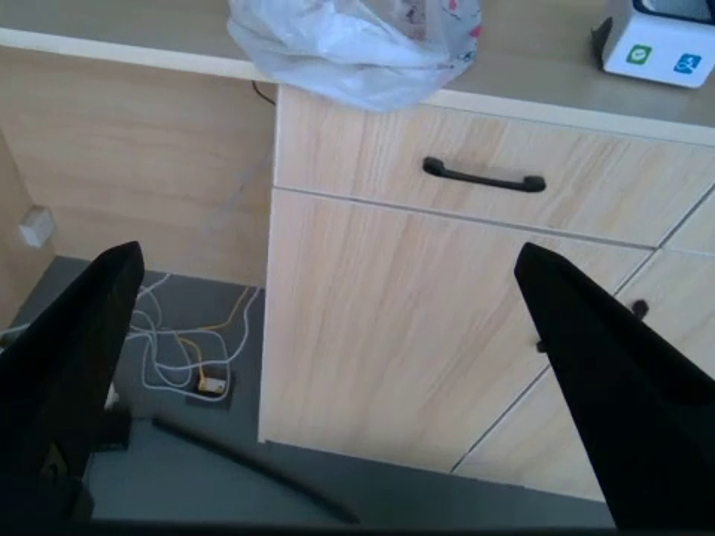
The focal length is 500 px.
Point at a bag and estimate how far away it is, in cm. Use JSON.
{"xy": [373, 52], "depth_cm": 38.3}
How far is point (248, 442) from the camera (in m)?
1.159
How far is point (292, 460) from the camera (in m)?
1.139
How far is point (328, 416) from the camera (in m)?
0.973
